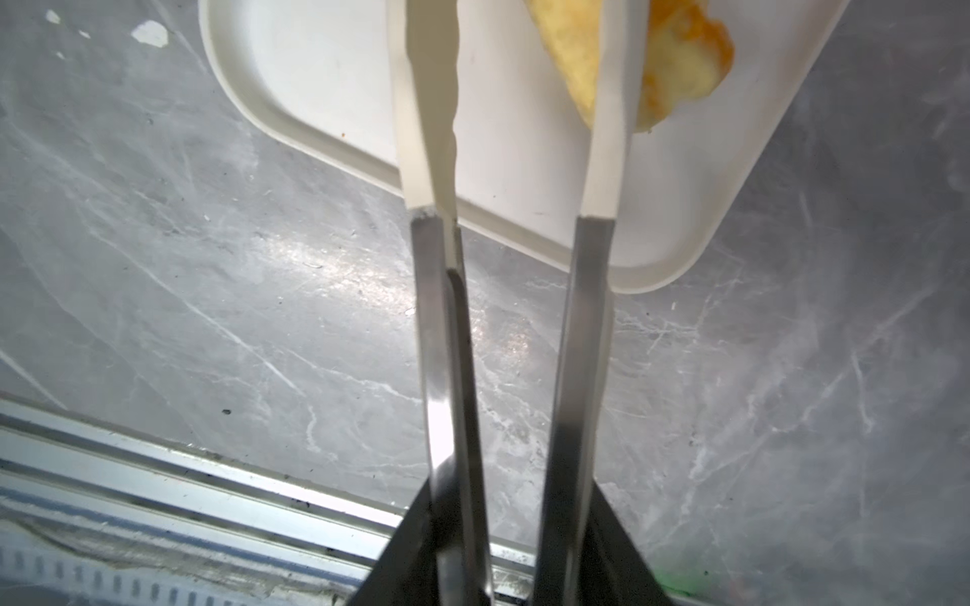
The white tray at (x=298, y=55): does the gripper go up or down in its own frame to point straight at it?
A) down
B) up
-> B
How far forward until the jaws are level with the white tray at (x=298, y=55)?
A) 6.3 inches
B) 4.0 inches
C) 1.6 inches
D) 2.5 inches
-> B
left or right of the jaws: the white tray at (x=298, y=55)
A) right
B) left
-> B
